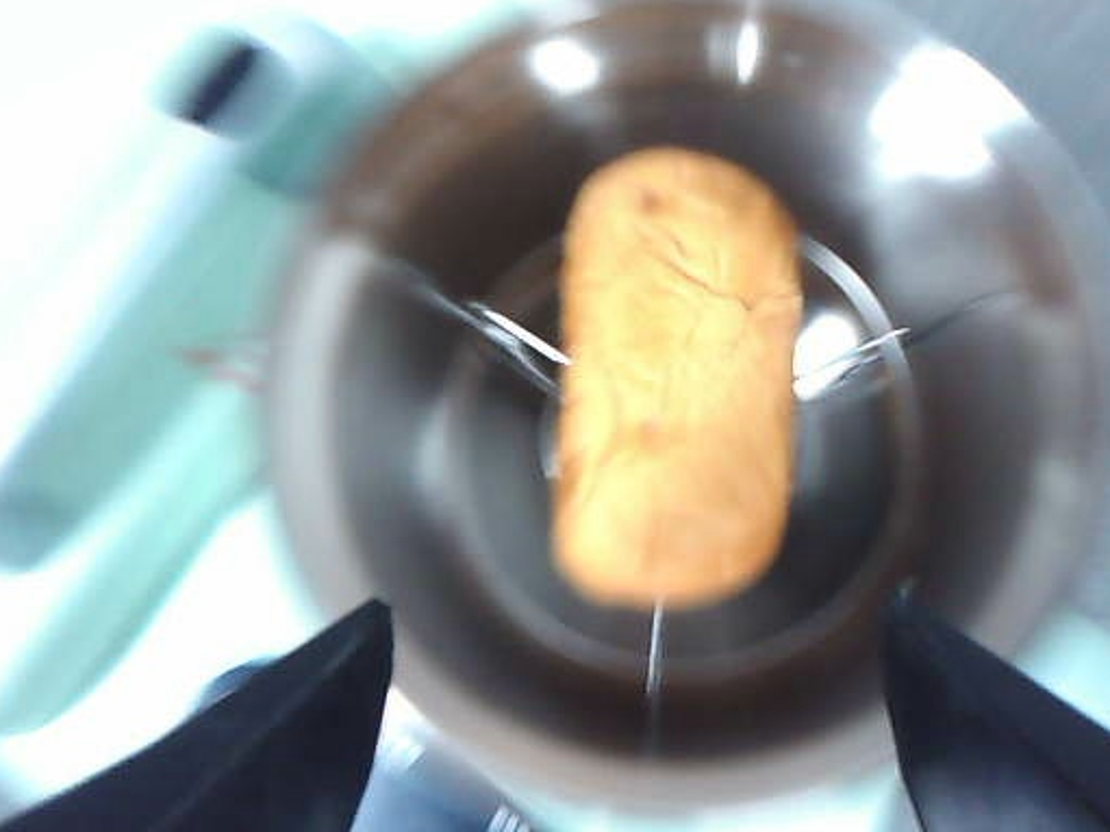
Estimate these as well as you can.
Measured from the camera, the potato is 173 mm away.
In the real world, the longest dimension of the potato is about 87 mm.
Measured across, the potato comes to 41 mm.
